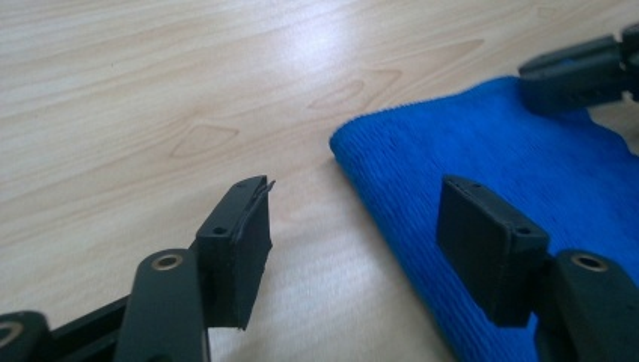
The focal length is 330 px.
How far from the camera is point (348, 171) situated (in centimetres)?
13.8

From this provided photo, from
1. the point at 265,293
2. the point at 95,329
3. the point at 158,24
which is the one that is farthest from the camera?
the point at 158,24

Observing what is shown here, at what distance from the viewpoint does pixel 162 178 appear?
0.449ft

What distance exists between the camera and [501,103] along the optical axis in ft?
0.56

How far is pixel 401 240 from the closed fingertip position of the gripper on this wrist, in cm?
2.9

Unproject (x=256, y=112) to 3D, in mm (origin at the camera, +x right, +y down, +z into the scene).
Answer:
(-31, -34, 161)

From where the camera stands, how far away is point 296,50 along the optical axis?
189 mm

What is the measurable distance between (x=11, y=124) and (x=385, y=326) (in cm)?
17.9

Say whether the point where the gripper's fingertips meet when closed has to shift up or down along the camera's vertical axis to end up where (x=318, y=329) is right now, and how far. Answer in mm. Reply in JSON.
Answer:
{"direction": "down", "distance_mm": 44}

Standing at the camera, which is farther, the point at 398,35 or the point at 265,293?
the point at 398,35

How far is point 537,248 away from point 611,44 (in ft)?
0.48

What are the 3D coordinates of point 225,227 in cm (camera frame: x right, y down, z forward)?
(-2.1, 1.0, 7.2)

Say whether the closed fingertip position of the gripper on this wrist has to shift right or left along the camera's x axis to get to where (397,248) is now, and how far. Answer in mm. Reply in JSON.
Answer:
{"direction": "right", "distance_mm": 20}

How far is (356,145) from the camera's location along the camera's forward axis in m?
0.14

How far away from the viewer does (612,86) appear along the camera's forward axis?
15.1 centimetres

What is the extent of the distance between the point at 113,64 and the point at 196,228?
0.11m

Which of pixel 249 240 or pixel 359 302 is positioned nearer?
pixel 249 240

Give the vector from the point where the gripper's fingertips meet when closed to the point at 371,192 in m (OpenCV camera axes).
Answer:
(0.011, -0.003, 0.019)

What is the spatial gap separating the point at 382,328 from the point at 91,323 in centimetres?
8.8

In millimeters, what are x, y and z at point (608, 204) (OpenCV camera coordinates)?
(129, 10, 145)

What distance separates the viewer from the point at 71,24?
0.18 m

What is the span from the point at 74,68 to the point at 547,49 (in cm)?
28.3

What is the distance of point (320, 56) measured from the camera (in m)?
0.19

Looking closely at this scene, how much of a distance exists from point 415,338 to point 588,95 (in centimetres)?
14.2

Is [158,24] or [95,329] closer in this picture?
[95,329]

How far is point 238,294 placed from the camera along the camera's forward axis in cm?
7.2

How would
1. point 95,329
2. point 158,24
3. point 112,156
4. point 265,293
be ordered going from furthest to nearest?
point 158,24 → point 112,156 → point 265,293 → point 95,329
